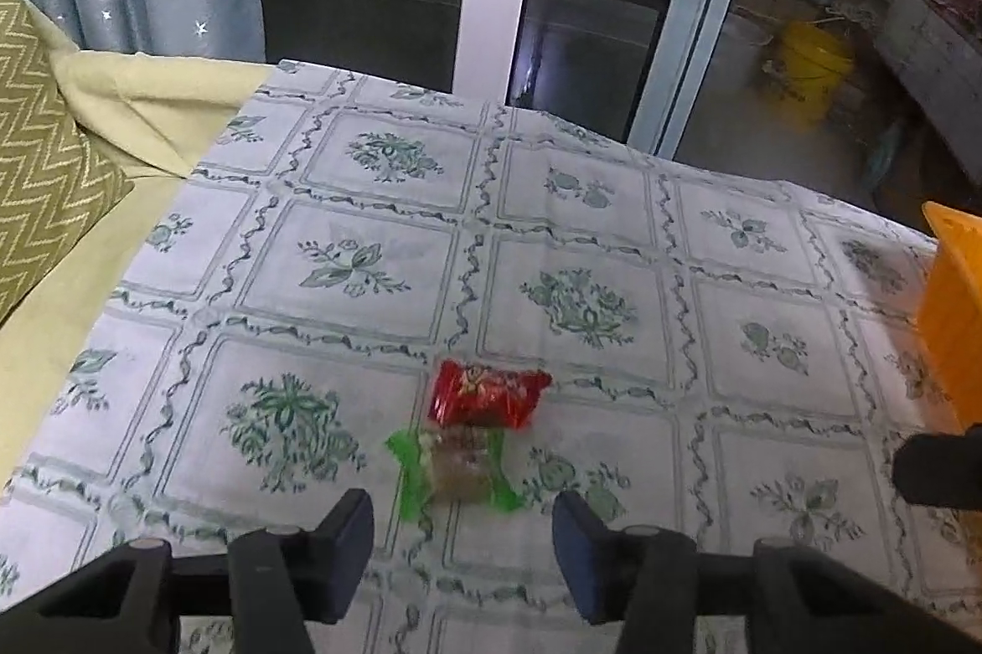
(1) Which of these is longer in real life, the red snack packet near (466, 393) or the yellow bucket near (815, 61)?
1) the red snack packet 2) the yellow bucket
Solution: 2
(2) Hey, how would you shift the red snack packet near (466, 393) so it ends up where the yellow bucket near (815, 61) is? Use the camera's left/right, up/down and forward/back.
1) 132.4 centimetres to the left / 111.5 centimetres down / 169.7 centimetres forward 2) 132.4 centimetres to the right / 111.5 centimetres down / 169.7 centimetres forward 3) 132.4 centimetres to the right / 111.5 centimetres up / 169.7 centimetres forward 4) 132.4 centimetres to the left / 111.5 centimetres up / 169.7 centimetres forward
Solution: 3
